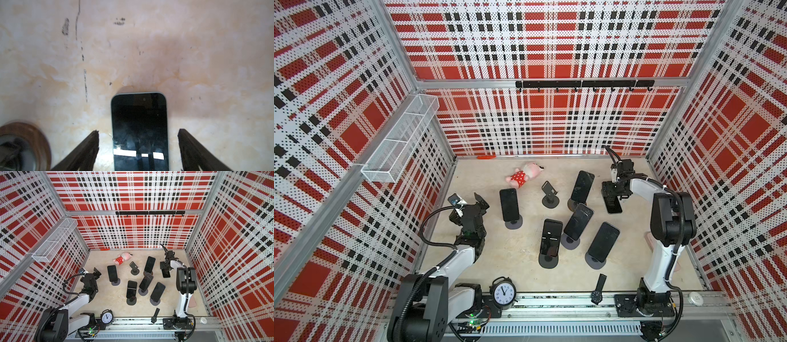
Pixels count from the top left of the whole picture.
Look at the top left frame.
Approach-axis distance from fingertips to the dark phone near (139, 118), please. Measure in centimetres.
Something like 2.8 centimetres.
